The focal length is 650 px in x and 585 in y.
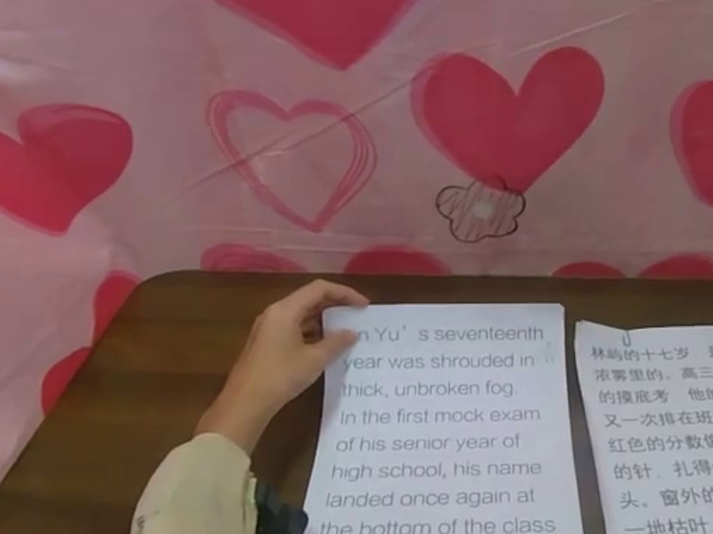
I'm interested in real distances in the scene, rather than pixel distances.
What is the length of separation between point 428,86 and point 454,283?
246 mm

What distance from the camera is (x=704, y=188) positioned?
1.837 feet

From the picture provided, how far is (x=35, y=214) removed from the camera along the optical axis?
2.212 feet

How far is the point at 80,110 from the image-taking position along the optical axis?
60.6cm

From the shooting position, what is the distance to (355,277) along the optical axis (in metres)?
0.745

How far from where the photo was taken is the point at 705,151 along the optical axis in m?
0.536

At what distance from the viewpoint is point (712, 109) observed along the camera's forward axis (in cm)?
50.9

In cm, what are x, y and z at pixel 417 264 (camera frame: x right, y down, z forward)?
(6.6, -0.3, 70.7)

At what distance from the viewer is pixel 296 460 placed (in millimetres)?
548

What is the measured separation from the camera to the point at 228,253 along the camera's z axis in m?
0.750

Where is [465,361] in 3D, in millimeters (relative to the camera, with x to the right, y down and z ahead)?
(95, 92, 566)

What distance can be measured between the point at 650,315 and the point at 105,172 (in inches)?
20.73

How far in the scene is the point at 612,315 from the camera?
616 millimetres

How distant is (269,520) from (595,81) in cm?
44.0

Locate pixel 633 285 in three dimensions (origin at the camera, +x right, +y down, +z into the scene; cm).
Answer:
(29.1, 2.0, 65.0)

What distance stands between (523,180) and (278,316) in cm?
26.2

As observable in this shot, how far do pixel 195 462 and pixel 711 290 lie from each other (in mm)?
523
